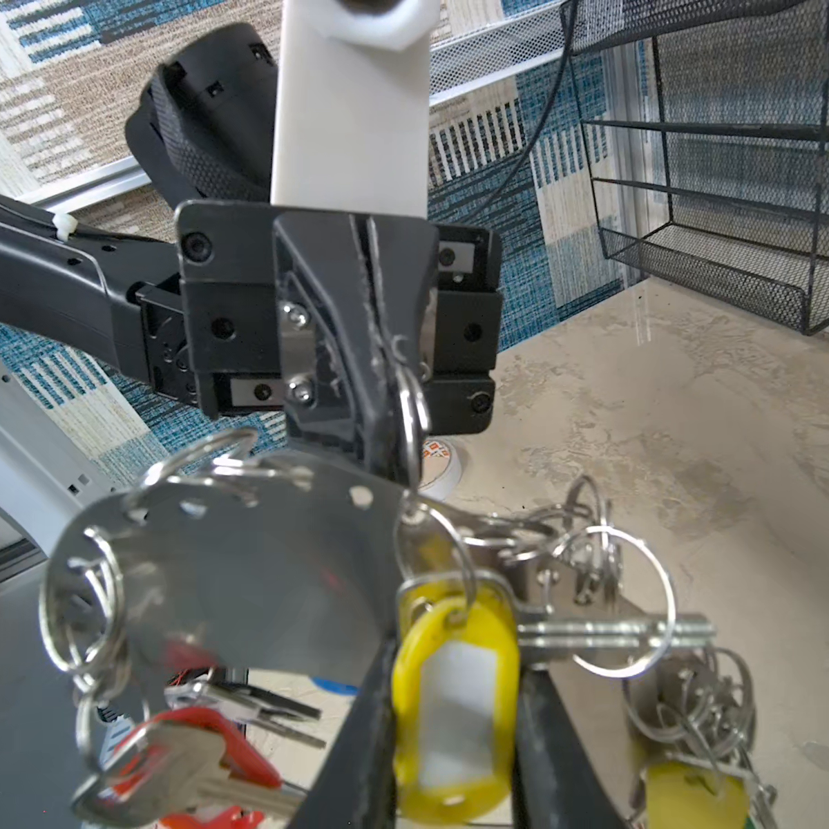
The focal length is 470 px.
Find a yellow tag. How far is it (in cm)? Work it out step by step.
Location: (455, 669)
Edge pixels: (394, 707), (515, 714)
Size in the image = sqrt((515 - 394)**2 + (714 - 707)**2) = 121 px
Real size ~ 2.0 cm
Distance from the camera = focal length * real size / size in the image = 470 * 2.0 / 121 = 7.8 cm
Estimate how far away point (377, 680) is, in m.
0.080
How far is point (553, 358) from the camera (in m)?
0.690
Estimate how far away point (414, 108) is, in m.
0.138
